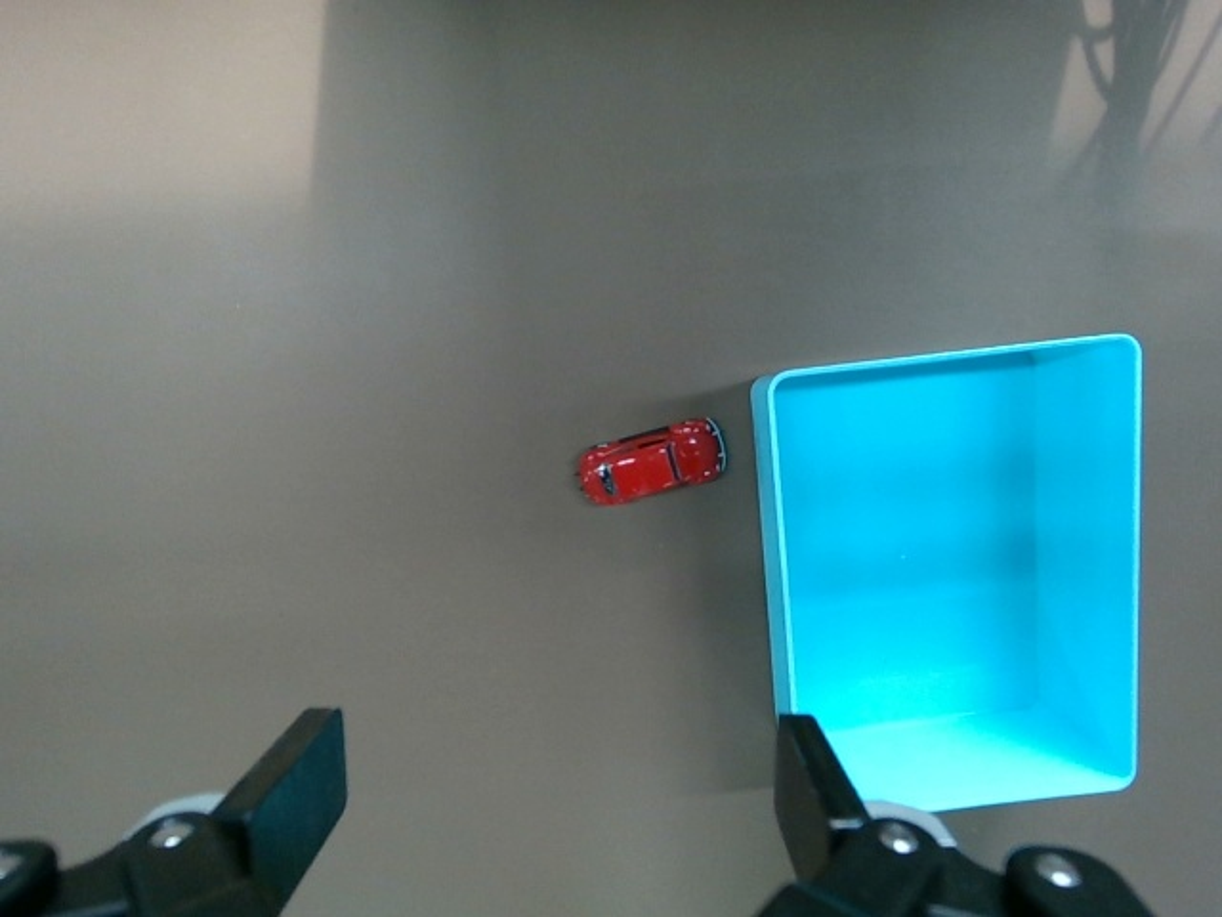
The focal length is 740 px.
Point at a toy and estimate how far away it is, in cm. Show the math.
Location: (652, 463)
Endpoints: (581, 481), (724, 444)
Apparent span = sqrt((724 - 581)^2 + (481 - 444)^2) = 148 px
Actual span: about 10.5 cm
Distance = focal length * actual span / apparent span = 740 * 10.5 / 148 = 52.5 cm
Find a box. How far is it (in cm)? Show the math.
Location: (957, 554)
Endpoints: (945, 353), (978, 804)
Apparent span = sqrt((978 - 945)^2 + (804 - 353)^2) = 452 px
Actual span: about 31.5 cm
Distance = focal length * actual span / apparent span = 740 * 31.5 / 452 = 51.6 cm
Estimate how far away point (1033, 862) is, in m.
0.098
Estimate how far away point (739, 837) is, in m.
0.585
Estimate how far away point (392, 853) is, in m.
0.581
